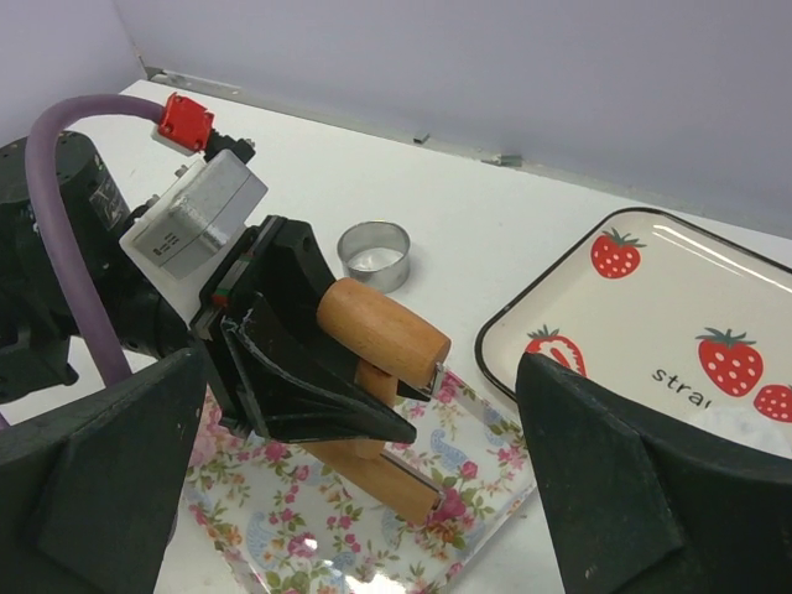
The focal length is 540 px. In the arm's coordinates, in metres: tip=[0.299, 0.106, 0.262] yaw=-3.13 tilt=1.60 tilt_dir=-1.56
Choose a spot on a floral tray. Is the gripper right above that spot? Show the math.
Floral tray: pixel (307, 537)
Going straight down, the gripper lands: below the image
Error right in the image: about -0.072 m
Error up in the image: about 0.039 m
Image right, in the arm's axes = (cos(yaw), sin(yaw)) = (cos(-3.13), sin(-3.13)) = (-1.000, -0.012)
Image up, in the arm's axes = (-sin(yaw), cos(yaw)) = (0.012, -1.000)
Move = error right * image right + error up * image up = -0.072 * (-1.000, -0.012) + 0.039 * (0.012, -1.000) = (0.072, -0.038) m
Target = tip + move = (0.299, 0.106) + (0.072, -0.038) = (0.371, 0.068) m
Distance to move = sqrt(0.072^2 + (-0.038)^2) = 0.081 m
Lined up (within 0.02 m)? 0.081 >= 0.02, so no
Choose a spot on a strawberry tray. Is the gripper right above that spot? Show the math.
Strawberry tray: pixel (704, 331)
Going straight down, the gripper lands: below the image
Error right in the image: about 0.253 m
Error up in the image: about 0.190 m
Image right, in the arm's axes = (cos(yaw), sin(yaw)) = (cos(-3.13), sin(-3.13)) = (-1.000, -0.012)
Image up, in the arm's axes = (-sin(yaw), cos(yaw)) = (0.012, -1.000)
Move = error right * image right + error up * image up = 0.253 * (-1.000, -0.012) + 0.190 * (0.012, -1.000) = (-0.251, -0.193) m
Target = tip + move = (0.299, 0.106) + (-0.251, -0.193) = (0.048, -0.087) m
Distance to move = sqrt((-0.251)^2 + (-0.193)^2) = 0.317 m
Lined up (within 0.02 m)? 0.317 >= 0.02, so no
